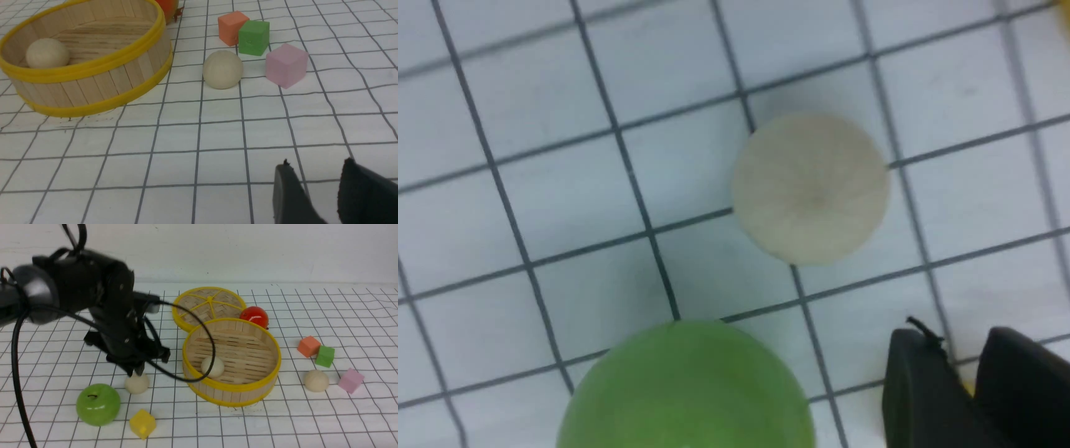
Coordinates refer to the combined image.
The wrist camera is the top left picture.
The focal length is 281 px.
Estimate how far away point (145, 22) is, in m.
0.442
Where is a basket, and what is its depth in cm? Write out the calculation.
Location: (93, 65)
Opposite edges: (7, 75), (169, 35)
Size in the image = √((169 - 7)² + (75 - 35)²) = 167 px
Actual size ≈ 20.1 cm
Distance from the camera = focal length · actual size / size in the image = 281 · 20.1 / 167 = 33.8 cm
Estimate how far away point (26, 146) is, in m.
0.335
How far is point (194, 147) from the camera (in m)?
0.290
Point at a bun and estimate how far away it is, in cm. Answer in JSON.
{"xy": [47, 53], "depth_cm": 36.4}
